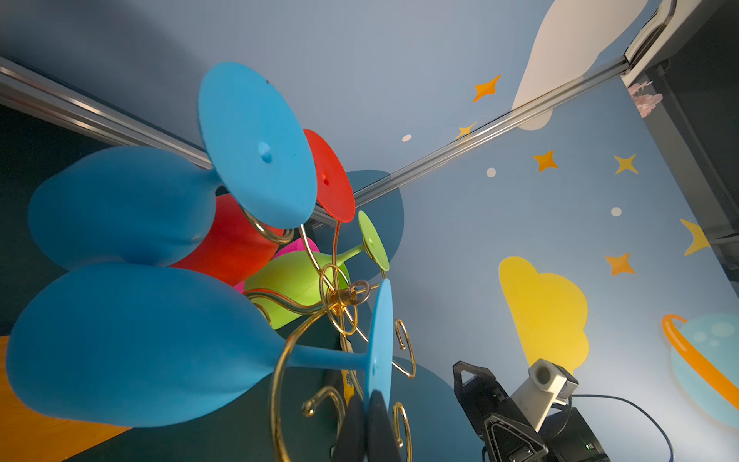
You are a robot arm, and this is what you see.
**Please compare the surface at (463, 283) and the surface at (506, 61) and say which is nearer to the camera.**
surface at (506, 61)

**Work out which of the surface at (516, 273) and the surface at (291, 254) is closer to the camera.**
surface at (291, 254)

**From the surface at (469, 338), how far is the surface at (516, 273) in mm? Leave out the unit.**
216

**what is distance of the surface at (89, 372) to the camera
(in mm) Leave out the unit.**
102

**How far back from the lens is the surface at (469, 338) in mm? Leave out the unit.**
755

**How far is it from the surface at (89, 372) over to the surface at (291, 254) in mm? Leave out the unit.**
224

